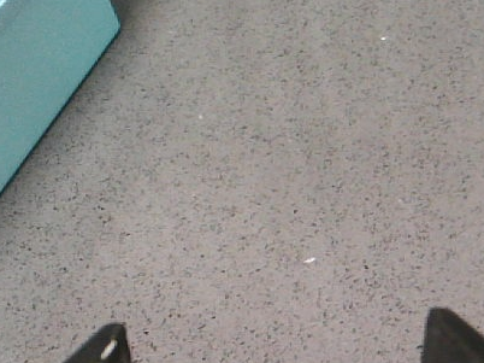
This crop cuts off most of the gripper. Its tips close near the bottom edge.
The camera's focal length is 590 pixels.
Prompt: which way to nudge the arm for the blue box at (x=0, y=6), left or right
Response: Left

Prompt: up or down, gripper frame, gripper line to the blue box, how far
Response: Up 5.0 centimetres

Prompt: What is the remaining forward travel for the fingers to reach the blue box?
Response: 32.0 centimetres

